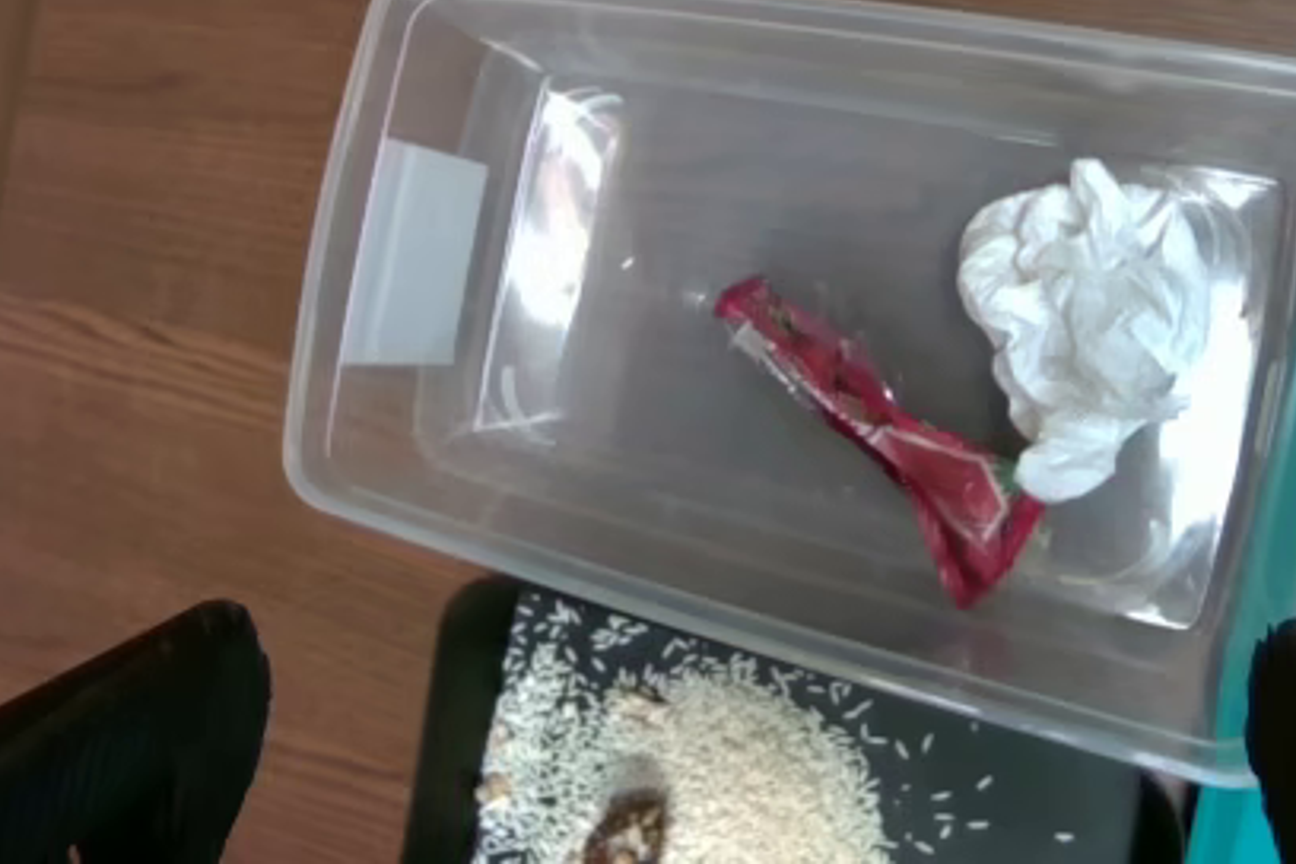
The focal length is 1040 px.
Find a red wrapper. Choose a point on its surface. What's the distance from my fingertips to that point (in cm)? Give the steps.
Where the fingertips would meet: pixel (752, 660), depth ≈ 9.5 cm
Red wrapper: pixel (973, 513), depth ≈ 35.2 cm
Forward = object depth − fingertip depth = 35.2 − 9.5 = 25.7 cm
Right of the fingertips ≈ 7.3 cm
Down from the fingertips ≈ 4.0 cm
Straight-line distance = √(forward² + right² + down²) = √(25.7² + 7.3² + 4.0²) = 27.0 cm
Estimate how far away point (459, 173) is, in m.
0.400
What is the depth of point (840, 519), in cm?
39.1
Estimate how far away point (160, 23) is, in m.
0.513
